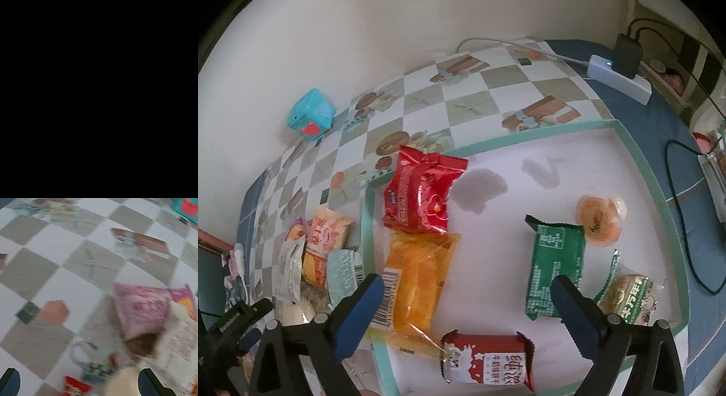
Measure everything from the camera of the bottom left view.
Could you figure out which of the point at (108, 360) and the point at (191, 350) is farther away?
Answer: The point at (108, 360).
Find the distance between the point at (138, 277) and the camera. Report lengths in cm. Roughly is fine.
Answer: 23 centimeters.
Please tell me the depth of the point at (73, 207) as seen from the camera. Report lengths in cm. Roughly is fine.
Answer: 28 centimeters.
